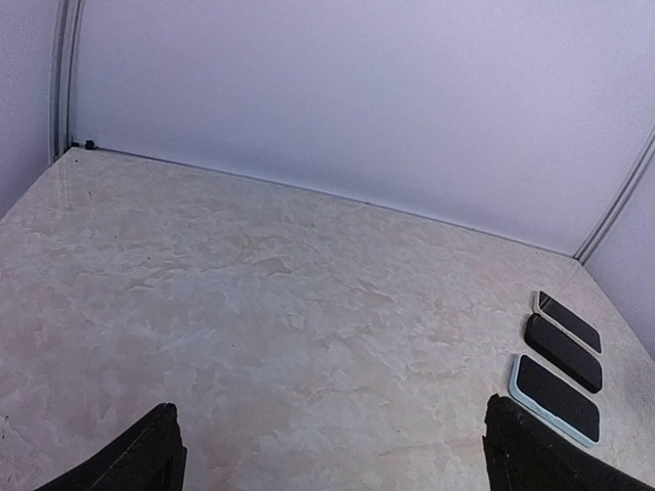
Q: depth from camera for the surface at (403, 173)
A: 61.0 centimeters or so.
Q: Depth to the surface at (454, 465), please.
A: The camera is 26.0 centimeters from the surface at (454, 465).
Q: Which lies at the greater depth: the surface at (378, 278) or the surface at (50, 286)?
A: The surface at (378, 278), I'd say.
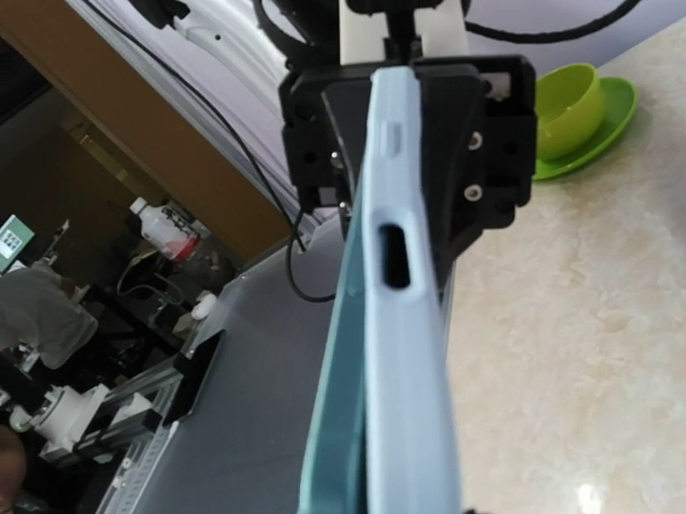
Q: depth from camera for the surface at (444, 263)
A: 15.1 centimeters or so.
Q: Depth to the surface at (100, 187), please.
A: The camera is 455.4 centimeters from the surface at (100, 187).
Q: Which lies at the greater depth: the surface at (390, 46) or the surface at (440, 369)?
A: The surface at (390, 46), I'd say.
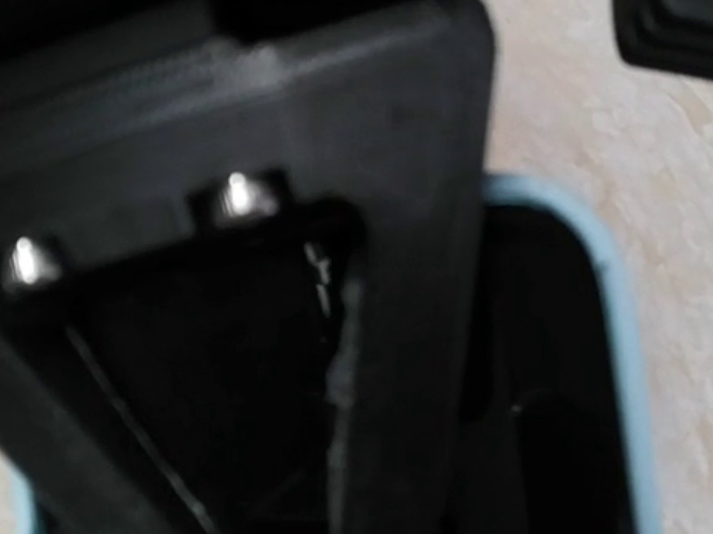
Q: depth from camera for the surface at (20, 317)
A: 7.4 centimeters or so.
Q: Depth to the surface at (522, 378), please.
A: The camera is 8.7 centimeters from the surface at (522, 378).
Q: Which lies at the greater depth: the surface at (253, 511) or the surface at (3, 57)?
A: The surface at (253, 511), I'd say.
